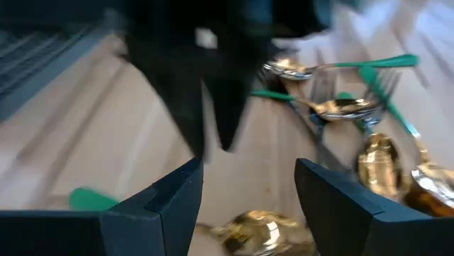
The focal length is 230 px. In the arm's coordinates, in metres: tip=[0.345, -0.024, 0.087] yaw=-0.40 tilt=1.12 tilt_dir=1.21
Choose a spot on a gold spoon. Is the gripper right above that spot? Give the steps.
Gold spoon: pixel (266, 231)
Going straight down, the gripper lands at: (252, 224)
Offset right in the image ≈ 0.009 m
Offset up in the image ≈ -0.005 m
Image right, in the arm's axes = (cos(yaw), sin(yaw)) = (cos(-0.40), sin(-0.40)) = (0.921, -0.389)
Image up, in the arm's axes = (-sin(yaw), cos(yaw)) = (0.389, 0.921)
Move = offset right · image right + offset up · image up = 0.009 · (0.921, -0.389) + (-0.005) · (0.389, 0.921) = (0.006, -0.008) m
Goal = tip + move = (0.345, -0.024) + (0.006, -0.008) = (0.351, -0.032) m
Distance to move = √(0.006² + (-0.008)²) = 0.010 m
Lined up (within 0.02 m)? 0.010 < 0.02, so yes
